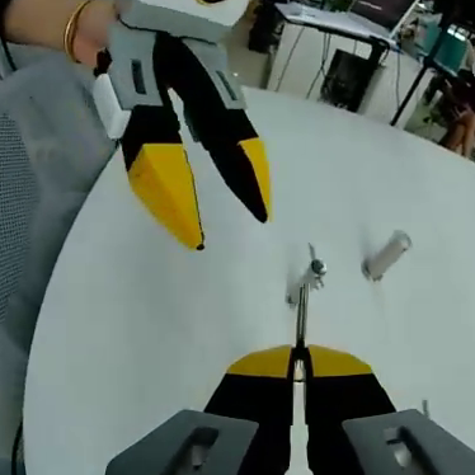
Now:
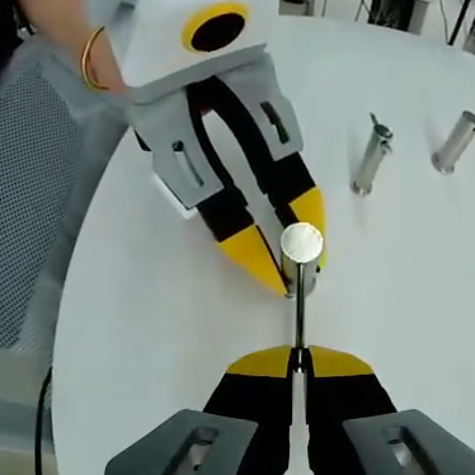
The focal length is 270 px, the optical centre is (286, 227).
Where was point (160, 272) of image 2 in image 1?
[115, 368]
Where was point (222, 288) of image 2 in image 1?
[171, 388]
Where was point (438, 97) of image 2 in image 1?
[375, 191]
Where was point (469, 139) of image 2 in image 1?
[399, 254]
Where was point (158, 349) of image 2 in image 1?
[120, 434]
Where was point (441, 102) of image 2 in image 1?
[377, 197]
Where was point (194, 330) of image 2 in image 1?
[150, 421]
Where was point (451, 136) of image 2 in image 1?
[382, 251]
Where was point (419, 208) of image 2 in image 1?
[343, 315]
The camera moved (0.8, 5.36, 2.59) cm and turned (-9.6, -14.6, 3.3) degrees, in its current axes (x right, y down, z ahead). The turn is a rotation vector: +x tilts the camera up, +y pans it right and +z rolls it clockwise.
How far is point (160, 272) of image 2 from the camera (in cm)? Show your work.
Match in image 1: (115, 368)
Lens distortion: too large to triangulate
Estimated depth ~ 17.5 cm
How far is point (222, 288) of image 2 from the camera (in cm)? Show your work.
Match in image 1: (171, 388)
Lens distortion: too large to triangulate
Estimated depth ~ 17.1 cm
